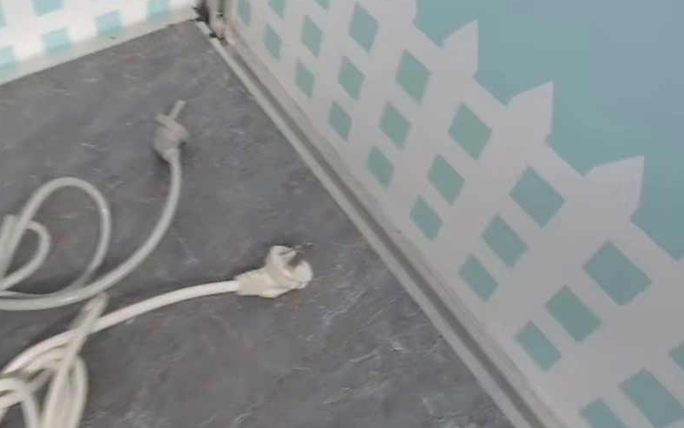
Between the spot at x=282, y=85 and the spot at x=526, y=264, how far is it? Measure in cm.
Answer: Roughly 29.5 cm.
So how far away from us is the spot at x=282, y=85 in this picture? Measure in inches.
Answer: Roughly 23.9 in.
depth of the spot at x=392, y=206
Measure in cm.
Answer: Roughly 53.1 cm.
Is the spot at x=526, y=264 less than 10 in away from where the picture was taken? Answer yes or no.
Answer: No.
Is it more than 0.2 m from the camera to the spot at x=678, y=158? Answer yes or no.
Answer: Yes.
